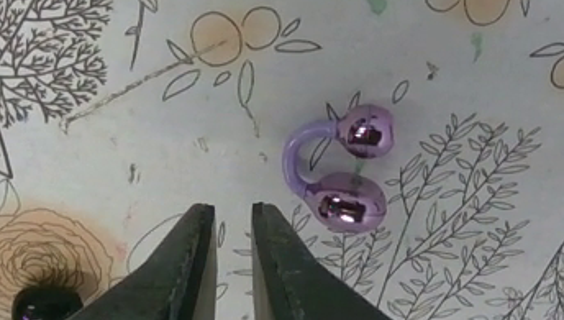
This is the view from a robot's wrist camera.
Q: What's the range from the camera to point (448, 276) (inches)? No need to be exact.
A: 8
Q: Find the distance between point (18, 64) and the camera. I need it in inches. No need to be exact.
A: 6
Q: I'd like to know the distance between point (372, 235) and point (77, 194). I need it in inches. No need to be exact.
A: 3
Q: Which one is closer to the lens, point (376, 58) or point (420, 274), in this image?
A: point (376, 58)
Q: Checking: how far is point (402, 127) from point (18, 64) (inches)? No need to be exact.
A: 4
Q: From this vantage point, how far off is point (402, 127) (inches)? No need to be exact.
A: 7
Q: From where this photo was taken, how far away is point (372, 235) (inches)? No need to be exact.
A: 7
